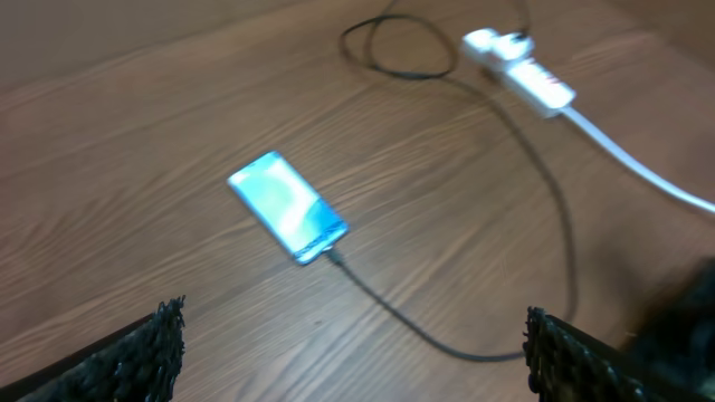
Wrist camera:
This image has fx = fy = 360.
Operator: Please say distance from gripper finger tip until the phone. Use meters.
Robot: 0.385
